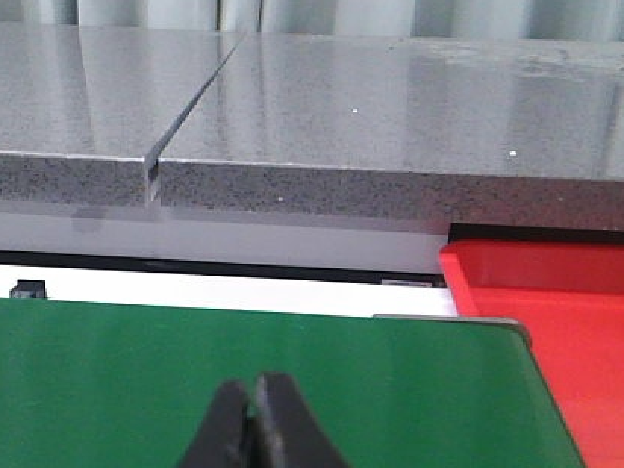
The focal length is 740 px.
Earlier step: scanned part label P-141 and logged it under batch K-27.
Estimate depth: the spot at (380, 237). Reply in plain English. Answer: Maybe 56.9 centimetres.
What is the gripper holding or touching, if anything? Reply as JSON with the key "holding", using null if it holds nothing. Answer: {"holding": null}
How much distance separates the camera from the red tray at (615, 343)? Reply in plain English. Answer: The depth is 52.5 centimetres.
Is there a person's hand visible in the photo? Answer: No, there isn't.
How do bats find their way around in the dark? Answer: Many bats make high-pitched calls and listen for the echoes.
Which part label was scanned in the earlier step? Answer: P-141
What's the 3D distance the red tray at (615, 343) to the spot at (191, 355)? Reply in plain English. Answer: Close to 31.3 centimetres.
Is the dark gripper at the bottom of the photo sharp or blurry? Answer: Blurry
